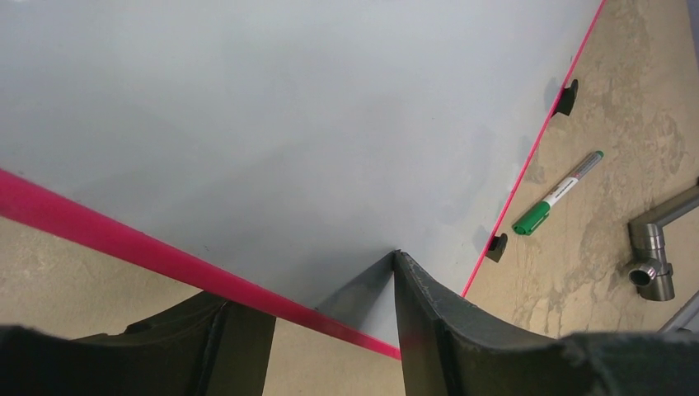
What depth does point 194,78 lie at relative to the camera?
7.9 centimetres

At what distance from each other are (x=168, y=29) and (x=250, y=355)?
83mm

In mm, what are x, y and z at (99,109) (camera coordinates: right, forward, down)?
(-49, 67, -17)

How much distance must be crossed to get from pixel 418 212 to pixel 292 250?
7.5 cm

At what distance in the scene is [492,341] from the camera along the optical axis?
61 mm

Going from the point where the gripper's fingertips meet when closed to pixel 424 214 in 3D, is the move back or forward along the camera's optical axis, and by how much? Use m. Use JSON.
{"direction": "forward", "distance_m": 0.021}

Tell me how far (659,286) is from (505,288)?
0.205m

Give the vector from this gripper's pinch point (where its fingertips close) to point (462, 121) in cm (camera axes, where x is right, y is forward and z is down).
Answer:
(6.5, 3.9, -6.6)

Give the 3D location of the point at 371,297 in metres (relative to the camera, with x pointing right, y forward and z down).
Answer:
(0.007, 0.144, 0.039)

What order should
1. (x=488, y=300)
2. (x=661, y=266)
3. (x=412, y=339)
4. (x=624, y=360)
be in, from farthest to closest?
(x=661, y=266) → (x=488, y=300) → (x=412, y=339) → (x=624, y=360)

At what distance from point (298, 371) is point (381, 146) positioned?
0.550 feet

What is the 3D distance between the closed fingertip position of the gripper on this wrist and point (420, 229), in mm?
46

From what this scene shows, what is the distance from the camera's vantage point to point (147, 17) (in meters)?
0.070

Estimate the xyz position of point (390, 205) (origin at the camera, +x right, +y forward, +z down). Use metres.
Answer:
(0.014, 0.147, 0.002)

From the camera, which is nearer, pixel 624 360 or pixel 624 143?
pixel 624 360

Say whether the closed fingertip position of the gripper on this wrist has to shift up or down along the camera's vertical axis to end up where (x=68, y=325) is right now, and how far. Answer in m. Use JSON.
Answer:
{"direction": "down", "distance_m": 0.039}

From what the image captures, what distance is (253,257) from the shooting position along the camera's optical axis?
0.098 m

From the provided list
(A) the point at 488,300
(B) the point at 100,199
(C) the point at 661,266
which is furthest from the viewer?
(C) the point at 661,266

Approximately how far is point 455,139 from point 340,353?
0.161m

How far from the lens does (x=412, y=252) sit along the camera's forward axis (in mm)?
165

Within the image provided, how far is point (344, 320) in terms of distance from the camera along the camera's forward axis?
13.6cm

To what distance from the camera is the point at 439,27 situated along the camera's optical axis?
0.496ft

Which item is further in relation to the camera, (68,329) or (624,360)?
(68,329)

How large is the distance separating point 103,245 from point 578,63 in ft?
1.400

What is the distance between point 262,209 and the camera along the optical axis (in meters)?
0.098

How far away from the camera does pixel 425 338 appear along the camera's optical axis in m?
0.077

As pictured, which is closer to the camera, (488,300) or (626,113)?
(488,300)
